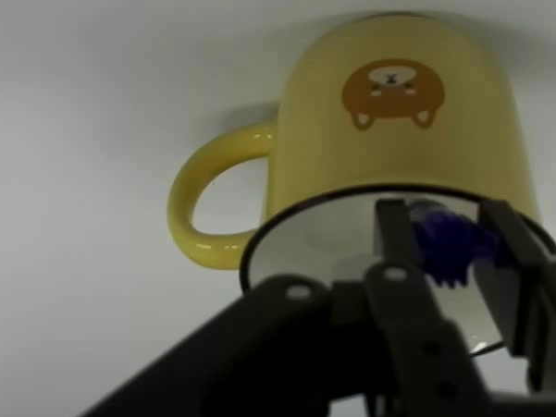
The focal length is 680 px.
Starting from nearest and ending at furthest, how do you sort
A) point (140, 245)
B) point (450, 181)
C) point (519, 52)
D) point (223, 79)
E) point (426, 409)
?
point (426, 409) → point (450, 181) → point (519, 52) → point (223, 79) → point (140, 245)

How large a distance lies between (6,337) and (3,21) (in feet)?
0.858

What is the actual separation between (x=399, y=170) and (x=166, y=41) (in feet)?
0.378

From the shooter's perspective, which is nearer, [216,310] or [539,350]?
[539,350]

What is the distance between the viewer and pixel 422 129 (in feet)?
0.602

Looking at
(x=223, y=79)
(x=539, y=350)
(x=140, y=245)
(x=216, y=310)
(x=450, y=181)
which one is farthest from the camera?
(x=216, y=310)

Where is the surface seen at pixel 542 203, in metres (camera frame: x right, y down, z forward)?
(0.117, -0.002, 0.294)

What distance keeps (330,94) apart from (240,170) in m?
0.103

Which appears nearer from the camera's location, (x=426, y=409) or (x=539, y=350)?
(x=426, y=409)

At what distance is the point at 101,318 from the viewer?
41.9cm

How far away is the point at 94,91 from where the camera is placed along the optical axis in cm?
27.2

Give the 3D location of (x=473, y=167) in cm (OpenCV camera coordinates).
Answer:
(5.2, -1.1, 17.7)

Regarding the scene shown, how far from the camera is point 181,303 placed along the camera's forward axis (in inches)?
15.58

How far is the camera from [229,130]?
0.281m

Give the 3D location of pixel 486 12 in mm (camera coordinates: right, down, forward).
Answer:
(70, -66, 222)

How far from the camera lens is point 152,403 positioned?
0.315 ft

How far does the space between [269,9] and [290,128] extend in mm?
49

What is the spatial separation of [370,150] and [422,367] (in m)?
0.095

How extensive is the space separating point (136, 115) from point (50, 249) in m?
0.120

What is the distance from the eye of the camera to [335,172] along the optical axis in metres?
0.181

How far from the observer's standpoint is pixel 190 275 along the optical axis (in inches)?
14.64

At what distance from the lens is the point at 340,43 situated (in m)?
0.221
